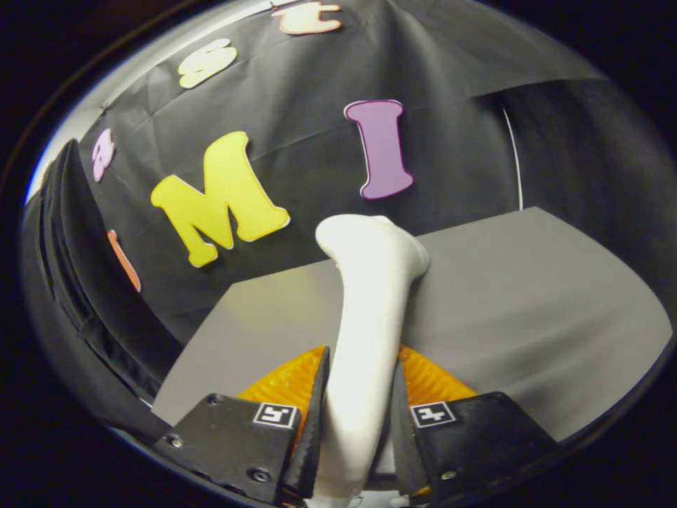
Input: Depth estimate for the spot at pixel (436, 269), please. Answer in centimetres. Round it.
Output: 20 centimetres.
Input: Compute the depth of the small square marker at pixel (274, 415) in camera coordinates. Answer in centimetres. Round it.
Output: 6 centimetres.
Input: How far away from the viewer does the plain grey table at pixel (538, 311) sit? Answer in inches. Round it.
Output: 4 inches.
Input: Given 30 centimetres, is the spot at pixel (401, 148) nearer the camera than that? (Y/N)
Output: N.
